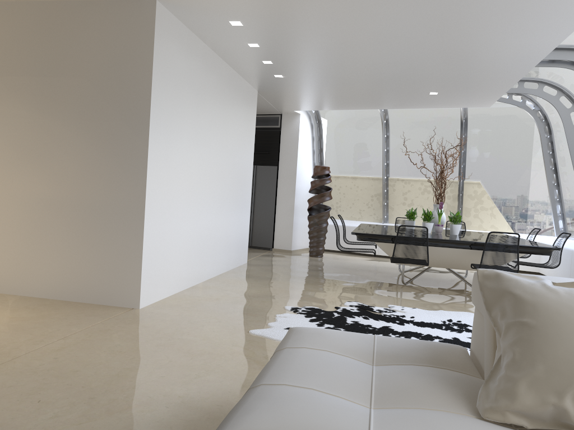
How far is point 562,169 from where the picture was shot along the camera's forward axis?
29.7 feet

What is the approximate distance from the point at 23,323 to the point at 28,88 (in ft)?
7.67

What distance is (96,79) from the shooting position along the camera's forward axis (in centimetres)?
474

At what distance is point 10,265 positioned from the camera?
4.96m

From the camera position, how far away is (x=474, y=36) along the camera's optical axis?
16.6 ft

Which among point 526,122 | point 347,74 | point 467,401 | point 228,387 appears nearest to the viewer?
point 467,401

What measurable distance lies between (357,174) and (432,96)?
3388 mm

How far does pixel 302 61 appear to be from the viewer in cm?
638

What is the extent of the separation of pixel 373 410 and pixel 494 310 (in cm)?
58

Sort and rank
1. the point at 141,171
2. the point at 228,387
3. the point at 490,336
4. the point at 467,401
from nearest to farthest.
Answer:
the point at 467,401, the point at 490,336, the point at 228,387, the point at 141,171

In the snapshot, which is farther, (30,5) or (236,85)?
(236,85)

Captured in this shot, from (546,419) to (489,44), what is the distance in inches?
183

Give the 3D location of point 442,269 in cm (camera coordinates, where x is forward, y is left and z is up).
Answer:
(932, -292, -101)

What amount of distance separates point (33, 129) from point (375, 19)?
3494 millimetres

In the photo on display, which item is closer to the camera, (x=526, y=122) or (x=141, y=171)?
(x=141, y=171)

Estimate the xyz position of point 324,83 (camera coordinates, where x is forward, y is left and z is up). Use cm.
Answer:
(750, -56, 198)

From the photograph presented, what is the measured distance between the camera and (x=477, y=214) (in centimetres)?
1013

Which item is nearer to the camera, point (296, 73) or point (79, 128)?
point (79, 128)

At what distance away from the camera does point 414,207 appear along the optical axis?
34.9ft

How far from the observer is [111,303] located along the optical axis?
4762 millimetres

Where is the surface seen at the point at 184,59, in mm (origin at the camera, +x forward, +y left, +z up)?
(5328, 1096, 1673)

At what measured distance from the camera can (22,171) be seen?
4.91 metres

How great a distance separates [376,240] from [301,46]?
2543mm
